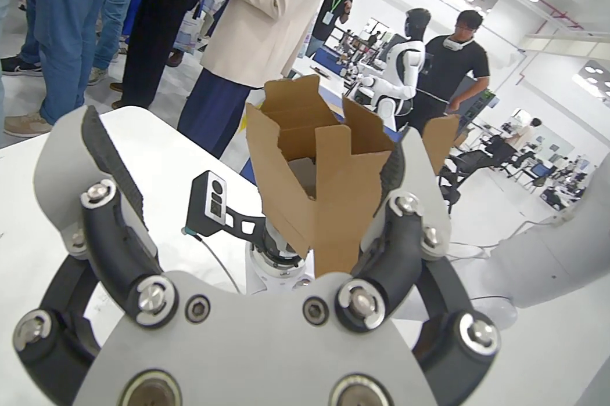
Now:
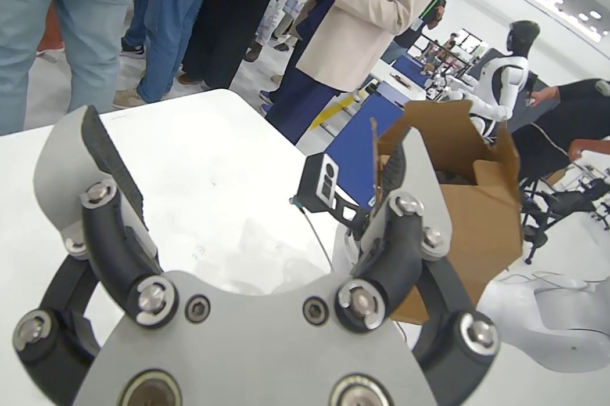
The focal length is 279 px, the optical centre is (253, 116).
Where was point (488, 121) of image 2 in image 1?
[397, 100]
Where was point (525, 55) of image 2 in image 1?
[421, 39]
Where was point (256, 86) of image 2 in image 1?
[181, 91]
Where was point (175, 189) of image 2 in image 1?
hidden
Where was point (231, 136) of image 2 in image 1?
[137, 157]
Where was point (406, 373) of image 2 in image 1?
on the gripper
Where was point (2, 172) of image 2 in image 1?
out of view
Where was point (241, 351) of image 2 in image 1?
on the gripper
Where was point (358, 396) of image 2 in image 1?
on the gripper
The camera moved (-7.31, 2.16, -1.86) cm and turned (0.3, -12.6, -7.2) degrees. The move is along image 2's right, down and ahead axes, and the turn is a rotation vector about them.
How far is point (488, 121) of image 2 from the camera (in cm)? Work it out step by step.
In image 1: (397, 100)
Lens distortion: too large to triangulate
Depth ≈ 198.9 cm
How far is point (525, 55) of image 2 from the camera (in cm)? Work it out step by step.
In image 1: (421, 39)
Lens distortion: too large to triangulate
Depth ≈ 183.0 cm
